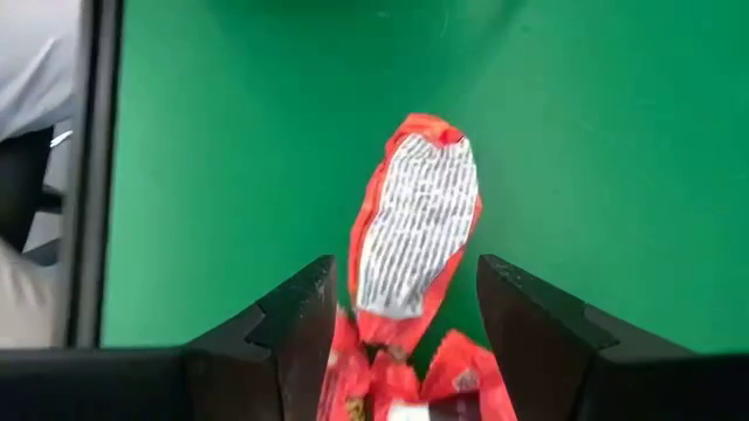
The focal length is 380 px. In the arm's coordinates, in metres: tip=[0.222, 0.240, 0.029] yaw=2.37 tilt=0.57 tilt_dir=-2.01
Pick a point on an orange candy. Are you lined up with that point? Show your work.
Orange candy: pixel (412, 239)
Going straight down, the gripper lands at: (415, 274)
Gap right in the picture ≈ -0.001 m
Gap up in the picture ≈ 0.011 m
Picture right, in the arm's axes = (cos(yaw), sin(yaw)) = (cos(2.37), sin(2.37)) = (-0.717, 0.697)
Picture up, in the arm's axes = (-sin(yaw), cos(yaw)) = (-0.697, -0.717)
Move = gap right × picture right + gap up × picture up = -0.001 × (-0.717, 0.697) + 0.011 × (-0.697, -0.717) = (-0.007, -0.009) m
New position = tip + move = (0.222, 0.240) + (-0.007, -0.009) = (0.215, 0.231) m
Distance to move = √((-0.007)² + (-0.009)²) = 0.011 m
Lined up (within 0.02 m)? 0.011 < 0.02, so yes
